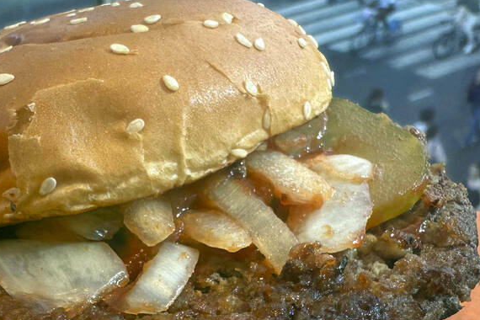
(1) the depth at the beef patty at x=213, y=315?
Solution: 7.5 inches
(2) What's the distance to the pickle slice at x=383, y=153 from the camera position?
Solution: 8.7 inches
